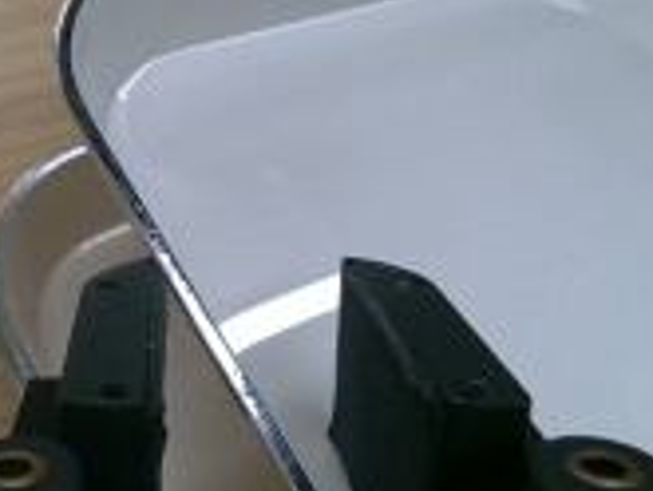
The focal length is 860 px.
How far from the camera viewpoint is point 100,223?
0.163 meters

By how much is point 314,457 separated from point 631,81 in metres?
0.119

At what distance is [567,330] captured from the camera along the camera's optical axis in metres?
0.165

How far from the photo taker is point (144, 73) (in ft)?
0.551

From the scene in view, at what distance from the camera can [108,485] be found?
0.073m

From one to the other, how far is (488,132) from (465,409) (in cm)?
11.7

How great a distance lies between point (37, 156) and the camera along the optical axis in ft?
0.580

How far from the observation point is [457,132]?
0.601 ft

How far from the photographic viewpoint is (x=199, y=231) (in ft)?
0.500

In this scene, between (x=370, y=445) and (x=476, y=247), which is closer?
(x=370, y=445)

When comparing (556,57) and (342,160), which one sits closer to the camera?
(342,160)

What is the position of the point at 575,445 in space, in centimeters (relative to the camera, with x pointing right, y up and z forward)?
(2.0, -1.7, 7.5)

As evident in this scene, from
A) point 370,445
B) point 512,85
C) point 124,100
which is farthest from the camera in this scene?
point 512,85

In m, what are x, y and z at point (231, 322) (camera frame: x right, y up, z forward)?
(-0.016, -0.013, 0.142)

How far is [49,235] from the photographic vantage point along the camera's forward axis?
0.157 metres

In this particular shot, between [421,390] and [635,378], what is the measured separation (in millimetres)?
93

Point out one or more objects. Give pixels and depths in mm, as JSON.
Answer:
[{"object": "tray", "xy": [627, 243], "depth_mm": 179}]
